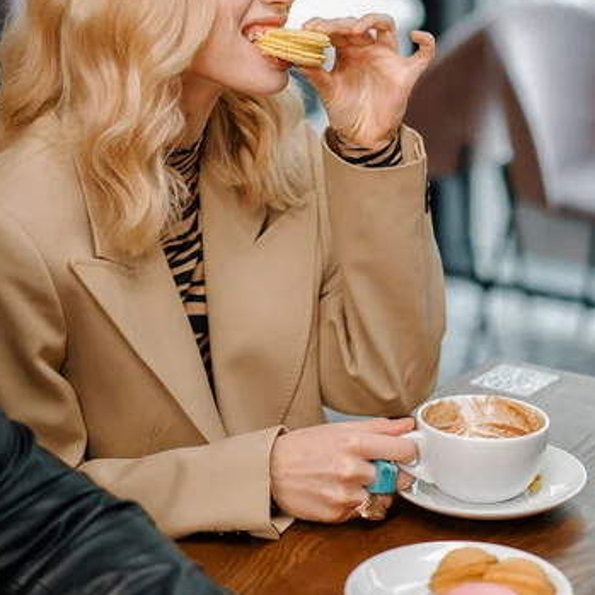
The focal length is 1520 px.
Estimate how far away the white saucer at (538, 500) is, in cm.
150.9
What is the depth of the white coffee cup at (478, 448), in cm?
148.0
